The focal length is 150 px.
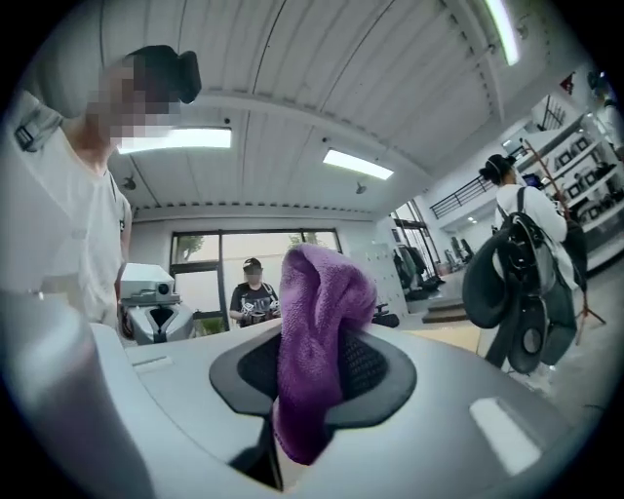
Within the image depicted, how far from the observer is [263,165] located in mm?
1840

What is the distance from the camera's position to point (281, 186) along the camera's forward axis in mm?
2353

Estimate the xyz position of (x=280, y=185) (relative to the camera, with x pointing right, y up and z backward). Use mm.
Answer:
(-558, 1004, -2323)

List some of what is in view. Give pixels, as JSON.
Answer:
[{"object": "cloth", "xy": [318, 322]}]

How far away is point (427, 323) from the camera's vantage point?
6.904 feet

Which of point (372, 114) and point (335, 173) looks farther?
point (335, 173)

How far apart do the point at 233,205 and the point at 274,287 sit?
1.700 m

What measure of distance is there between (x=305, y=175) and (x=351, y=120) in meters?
1.068

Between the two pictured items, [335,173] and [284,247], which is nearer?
[335,173]

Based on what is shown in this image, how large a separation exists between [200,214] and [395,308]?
4.087 meters

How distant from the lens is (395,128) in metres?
1.571

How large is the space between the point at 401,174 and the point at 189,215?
13.267 ft

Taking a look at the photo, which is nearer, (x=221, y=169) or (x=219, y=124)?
(x=219, y=124)

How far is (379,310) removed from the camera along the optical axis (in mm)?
2200

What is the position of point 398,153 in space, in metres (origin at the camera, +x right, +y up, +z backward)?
(1.293, 1.418, -1.862)

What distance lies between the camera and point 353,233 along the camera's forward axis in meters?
3.605

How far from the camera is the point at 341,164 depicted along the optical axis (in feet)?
5.476

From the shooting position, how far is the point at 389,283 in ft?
9.372
